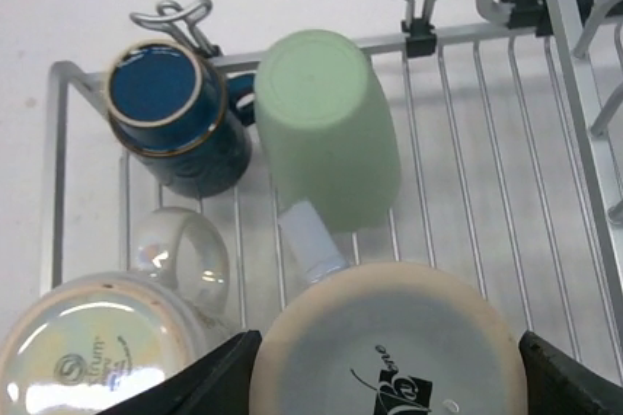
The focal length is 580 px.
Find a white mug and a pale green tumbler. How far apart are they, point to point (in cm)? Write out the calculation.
White mug: at (185, 252), depth ≈ 25.9 cm
Pale green tumbler: at (331, 128), depth ≈ 25.3 cm
Difference in the image plane ≈ 8.6 cm
Depth difference = 25.9 − 25.3 = 0.6 cm
Straight-line distance = √(difference in the image plane² + depth difference²) = √(8.6² + 0.6²) = 8.6 cm
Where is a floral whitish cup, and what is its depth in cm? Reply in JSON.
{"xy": [92, 366], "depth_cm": 21.5}
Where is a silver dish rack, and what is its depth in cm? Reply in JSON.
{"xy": [56, 172], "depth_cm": 30.8}
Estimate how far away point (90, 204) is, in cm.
40.9
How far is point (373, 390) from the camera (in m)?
0.138
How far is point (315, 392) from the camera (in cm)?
13.5
